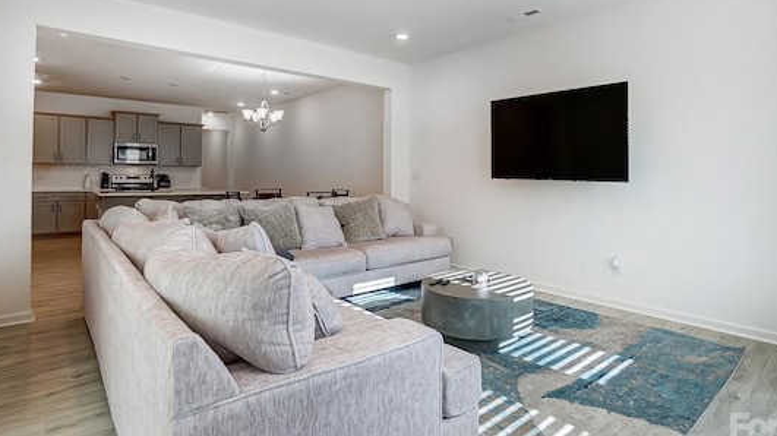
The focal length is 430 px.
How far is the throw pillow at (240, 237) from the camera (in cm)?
224.0
